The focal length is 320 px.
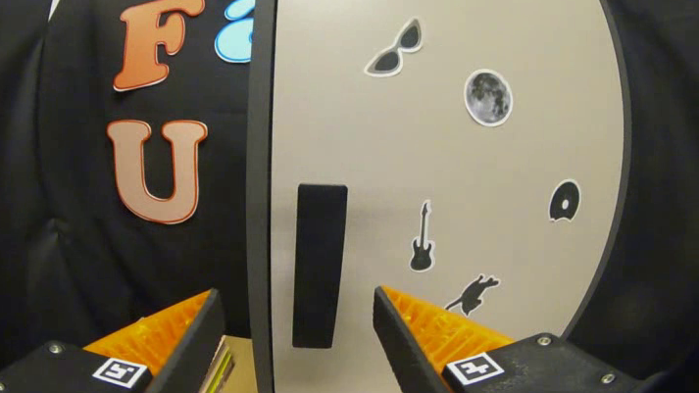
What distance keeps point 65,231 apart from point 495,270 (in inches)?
42.76

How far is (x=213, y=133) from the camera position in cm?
69.7

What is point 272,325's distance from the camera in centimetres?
21.7

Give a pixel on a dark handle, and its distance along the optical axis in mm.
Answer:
[320, 264], 196 mm

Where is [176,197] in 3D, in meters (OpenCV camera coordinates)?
(-0.430, 0.012, 0.727)

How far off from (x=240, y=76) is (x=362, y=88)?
0.60m

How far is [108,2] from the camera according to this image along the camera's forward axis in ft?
1.96

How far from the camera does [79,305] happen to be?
705mm

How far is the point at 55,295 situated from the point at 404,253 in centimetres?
106.3

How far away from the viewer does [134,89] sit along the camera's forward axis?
66.6 cm

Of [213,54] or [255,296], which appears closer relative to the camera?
[255,296]

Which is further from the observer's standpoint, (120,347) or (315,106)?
(315,106)

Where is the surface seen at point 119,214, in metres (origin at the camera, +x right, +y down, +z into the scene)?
(-0.638, 0.077, 0.737)

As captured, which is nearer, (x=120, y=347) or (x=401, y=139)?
(x=120, y=347)

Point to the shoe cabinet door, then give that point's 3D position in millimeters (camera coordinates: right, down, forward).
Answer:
(451, 167), at (70, -21, 212)

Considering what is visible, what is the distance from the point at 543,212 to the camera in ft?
0.76

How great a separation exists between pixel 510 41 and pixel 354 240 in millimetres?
206

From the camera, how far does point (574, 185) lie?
0.761 ft

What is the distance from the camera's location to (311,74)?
0.19 m
